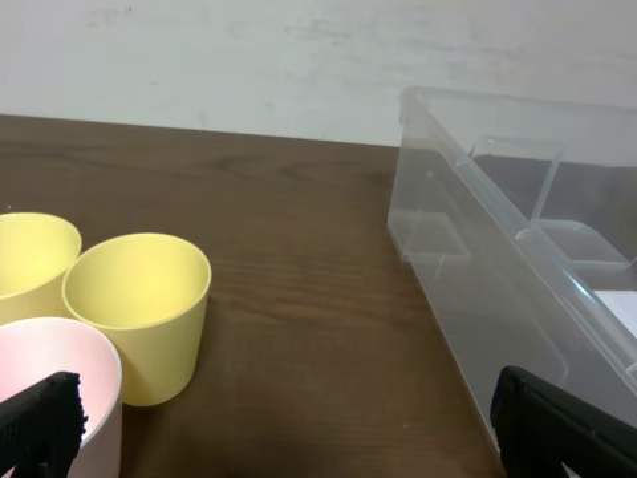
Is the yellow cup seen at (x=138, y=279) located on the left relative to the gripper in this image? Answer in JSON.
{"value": true}
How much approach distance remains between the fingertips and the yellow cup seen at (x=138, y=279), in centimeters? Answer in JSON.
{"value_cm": 16.4}
